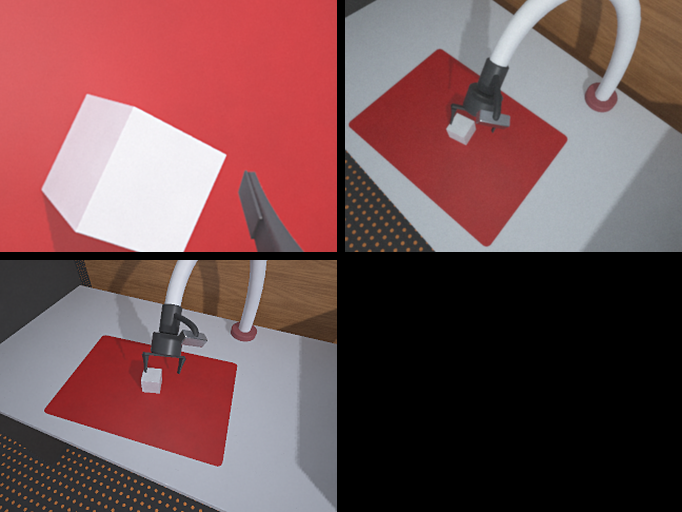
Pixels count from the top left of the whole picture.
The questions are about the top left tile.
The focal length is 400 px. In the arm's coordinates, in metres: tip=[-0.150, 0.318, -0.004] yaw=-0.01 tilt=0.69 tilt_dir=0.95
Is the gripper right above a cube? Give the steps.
Cube: at (132, 179)
Spot straight below the gripper: (49, 146)
Offset right in the picture ≈ 0.018 m
Offset up in the picture ≈ -0.003 m
Picture right, in the arm's axes = (cos(yaw), sin(yaw)) = (cos(-0.01), sin(-0.01)) = (1.000, -0.010)
Picture up, in the arm's axes = (-sin(yaw), cos(yaw)) = (0.010, 1.000)
Move = offset right × picture right + offset up × picture up = 0.018 × (1.000, -0.010) + (-0.003) × (0.010, 1.000) = (0.018, -0.003) m
Goal = tip + move = (-0.150, 0.318) + (0.018, -0.003) = (-0.132, 0.315) m
Length of the move = √(0.018² + (-0.003)²) = 0.018 m
Lined up (within 0.02 m)? 0.018 < 0.02, so yes
